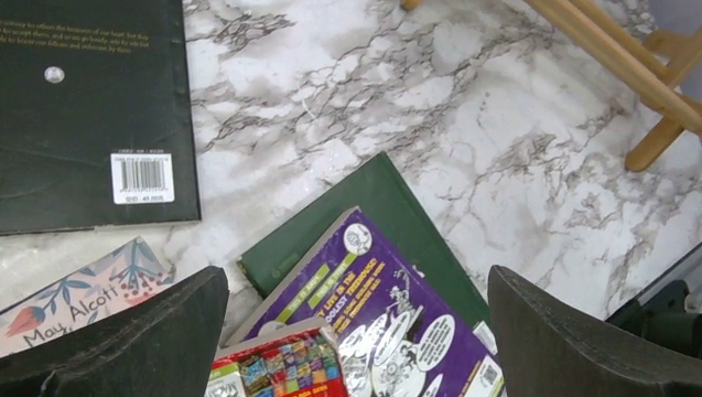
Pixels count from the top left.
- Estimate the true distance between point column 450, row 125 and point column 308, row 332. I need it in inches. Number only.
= 10.4
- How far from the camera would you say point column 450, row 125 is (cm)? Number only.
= 45.4
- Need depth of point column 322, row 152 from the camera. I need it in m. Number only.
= 0.389
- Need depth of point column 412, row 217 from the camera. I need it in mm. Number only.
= 398
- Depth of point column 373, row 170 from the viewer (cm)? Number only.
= 39.1
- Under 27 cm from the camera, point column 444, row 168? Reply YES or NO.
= NO.
